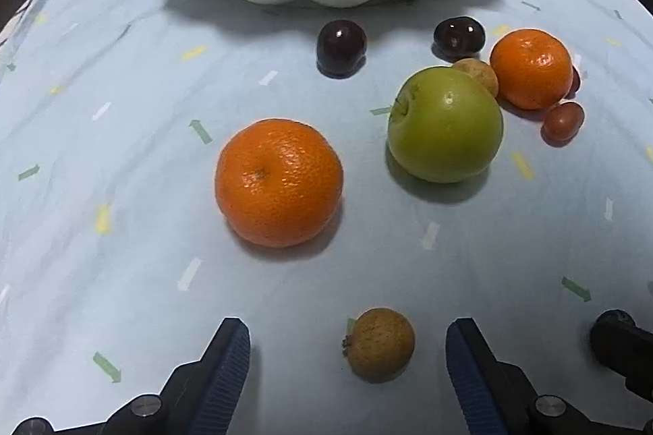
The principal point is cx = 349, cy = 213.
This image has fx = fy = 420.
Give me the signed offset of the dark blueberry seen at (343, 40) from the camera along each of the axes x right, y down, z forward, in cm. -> [-0.2, -9.2, 20.0]
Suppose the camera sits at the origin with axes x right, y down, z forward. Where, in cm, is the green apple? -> [3.6, -3.2, 15.0]
